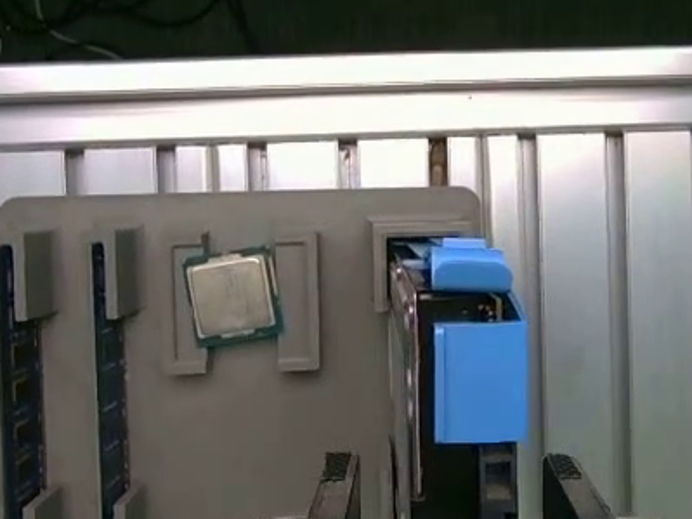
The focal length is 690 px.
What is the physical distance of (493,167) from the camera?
0.301m

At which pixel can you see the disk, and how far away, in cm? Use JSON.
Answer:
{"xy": [481, 381], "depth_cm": 14.8}

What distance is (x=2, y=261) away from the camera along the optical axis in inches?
11.11

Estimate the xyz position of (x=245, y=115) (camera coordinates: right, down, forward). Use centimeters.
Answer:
(-4.4, -6.4, 30.6)

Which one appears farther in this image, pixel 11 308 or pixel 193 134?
pixel 193 134

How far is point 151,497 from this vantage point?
31.4 cm

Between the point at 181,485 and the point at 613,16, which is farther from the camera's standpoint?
the point at 613,16

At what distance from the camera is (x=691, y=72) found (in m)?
0.290

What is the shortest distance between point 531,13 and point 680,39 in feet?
0.842

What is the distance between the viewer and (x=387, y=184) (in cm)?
30.3

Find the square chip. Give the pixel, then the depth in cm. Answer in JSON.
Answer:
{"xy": [233, 295], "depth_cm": 29.1}

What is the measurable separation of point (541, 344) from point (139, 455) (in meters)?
0.183

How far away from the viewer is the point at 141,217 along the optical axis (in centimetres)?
30.3

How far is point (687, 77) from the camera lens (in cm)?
29.0

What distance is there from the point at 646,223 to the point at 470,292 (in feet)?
0.619

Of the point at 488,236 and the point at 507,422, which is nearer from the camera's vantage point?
the point at 507,422

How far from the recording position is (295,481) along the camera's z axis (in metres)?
0.310

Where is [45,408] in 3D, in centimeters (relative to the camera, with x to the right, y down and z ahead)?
(-12.8, 6.4, 31.3)

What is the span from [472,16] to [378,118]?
0.879 metres
